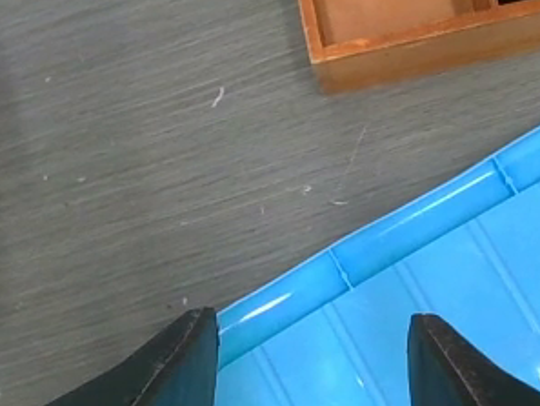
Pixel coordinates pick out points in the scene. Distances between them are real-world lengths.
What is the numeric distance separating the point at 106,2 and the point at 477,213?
24.2cm

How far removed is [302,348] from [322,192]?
8.2 cm

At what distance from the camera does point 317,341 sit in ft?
1.160

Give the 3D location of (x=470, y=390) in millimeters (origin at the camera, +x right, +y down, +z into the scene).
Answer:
(27, 26, 95)

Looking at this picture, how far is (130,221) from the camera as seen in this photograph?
0.394m

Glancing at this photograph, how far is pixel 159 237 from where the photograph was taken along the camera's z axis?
38.9 cm

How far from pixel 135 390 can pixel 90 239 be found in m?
0.308

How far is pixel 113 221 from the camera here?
0.396m

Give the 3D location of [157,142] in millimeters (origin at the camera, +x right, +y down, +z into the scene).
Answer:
(-61, -32, 400)

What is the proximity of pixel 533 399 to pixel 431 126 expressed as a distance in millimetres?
292

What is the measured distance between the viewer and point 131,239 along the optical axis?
392 millimetres

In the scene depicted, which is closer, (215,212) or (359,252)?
(359,252)

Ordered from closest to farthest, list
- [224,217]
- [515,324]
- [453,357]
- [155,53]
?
[453,357]
[515,324]
[224,217]
[155,53]

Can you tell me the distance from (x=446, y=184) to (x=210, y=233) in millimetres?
126

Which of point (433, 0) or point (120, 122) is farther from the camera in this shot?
point (120, 122)

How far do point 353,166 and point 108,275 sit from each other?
0.473 ft

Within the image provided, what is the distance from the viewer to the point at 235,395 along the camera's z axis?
0.355 meters

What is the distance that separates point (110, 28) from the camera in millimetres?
421

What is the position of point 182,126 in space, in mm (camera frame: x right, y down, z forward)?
(-47, -41, 399)

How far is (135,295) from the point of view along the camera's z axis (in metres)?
0.385

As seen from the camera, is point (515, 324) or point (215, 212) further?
point (215, 212)

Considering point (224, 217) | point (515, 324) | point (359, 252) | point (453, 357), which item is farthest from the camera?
point (224, 217)

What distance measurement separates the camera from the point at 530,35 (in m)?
0.349
